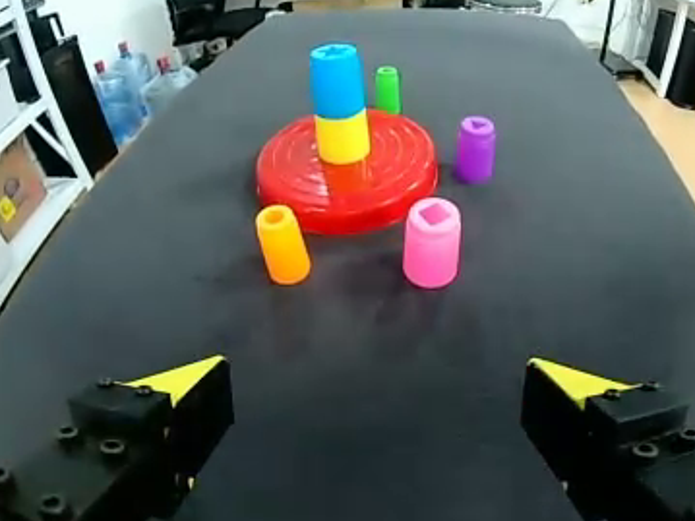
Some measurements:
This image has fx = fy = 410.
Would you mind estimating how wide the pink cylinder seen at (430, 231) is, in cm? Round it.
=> 4 cm
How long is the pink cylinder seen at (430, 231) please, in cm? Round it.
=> 6 cm
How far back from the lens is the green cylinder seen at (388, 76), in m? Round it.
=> 0.44 m
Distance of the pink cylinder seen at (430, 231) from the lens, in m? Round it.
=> 0.26 m
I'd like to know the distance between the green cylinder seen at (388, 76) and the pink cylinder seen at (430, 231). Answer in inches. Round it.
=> 10 in
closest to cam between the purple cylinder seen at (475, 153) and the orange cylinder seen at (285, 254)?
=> the orange cylinder
